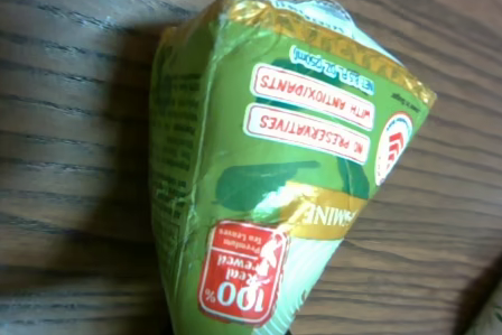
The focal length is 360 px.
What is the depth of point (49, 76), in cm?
8.4
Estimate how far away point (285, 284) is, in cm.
6.3
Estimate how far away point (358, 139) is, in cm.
6.7
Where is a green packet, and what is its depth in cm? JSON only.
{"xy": [289, 106], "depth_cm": 6.0}
